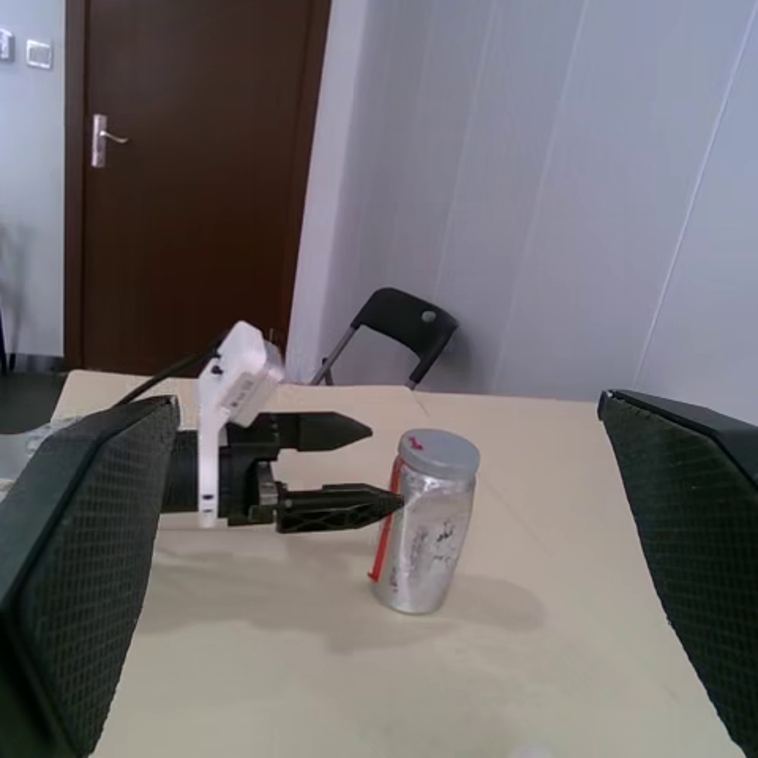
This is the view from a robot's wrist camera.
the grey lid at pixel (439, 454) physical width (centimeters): 4.7
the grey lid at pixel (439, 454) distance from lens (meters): 0.368
